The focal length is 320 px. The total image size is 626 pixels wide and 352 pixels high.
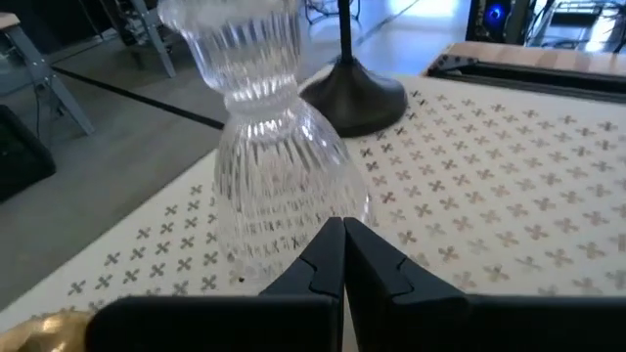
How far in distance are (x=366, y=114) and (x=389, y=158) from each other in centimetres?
3.2

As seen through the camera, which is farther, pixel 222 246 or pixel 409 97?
pixel 409 97

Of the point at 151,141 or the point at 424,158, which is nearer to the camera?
the point at 424,158

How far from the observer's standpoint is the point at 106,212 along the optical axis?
1726 millimetres

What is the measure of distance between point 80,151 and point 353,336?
9.122ft

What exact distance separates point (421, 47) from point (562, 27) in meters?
0.955

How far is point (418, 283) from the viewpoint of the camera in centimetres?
6.3

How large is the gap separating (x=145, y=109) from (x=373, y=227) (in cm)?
296.6

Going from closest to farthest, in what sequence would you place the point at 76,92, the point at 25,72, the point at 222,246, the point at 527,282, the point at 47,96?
the point at 527,282
the point at 222,246
the point at 25,72
the point at 47,96
the point at 76,92

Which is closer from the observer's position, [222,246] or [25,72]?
[222,246]

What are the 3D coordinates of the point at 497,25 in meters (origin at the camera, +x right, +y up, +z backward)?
(1.075, 0.902, -1.847)

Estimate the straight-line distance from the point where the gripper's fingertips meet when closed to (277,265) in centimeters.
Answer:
3.4

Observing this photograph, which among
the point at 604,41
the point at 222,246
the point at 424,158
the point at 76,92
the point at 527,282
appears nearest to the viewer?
the point at 527,282

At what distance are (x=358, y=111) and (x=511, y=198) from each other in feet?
0.287

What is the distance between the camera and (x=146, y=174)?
1933 millimetres

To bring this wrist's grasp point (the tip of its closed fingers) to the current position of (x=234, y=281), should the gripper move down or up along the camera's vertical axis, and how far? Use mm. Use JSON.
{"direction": "down", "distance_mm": 21}

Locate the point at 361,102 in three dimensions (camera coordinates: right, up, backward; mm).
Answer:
(26, 44, -180)

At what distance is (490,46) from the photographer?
0.576 metres

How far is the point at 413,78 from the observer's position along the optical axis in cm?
21.4

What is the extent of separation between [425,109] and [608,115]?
3.43 inches

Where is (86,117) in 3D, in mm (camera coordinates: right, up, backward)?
(-1847, 495, -2534)

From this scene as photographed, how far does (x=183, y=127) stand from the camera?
91.15 inches

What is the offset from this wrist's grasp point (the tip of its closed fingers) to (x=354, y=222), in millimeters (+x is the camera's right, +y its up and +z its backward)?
(3, 5, 8)

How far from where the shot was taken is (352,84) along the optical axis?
7.18 inches

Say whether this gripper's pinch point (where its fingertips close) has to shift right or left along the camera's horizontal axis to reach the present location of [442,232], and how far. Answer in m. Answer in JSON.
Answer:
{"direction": "right", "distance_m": 0.040}

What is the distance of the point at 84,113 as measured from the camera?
274.2cm

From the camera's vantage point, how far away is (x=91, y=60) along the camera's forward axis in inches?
150.84
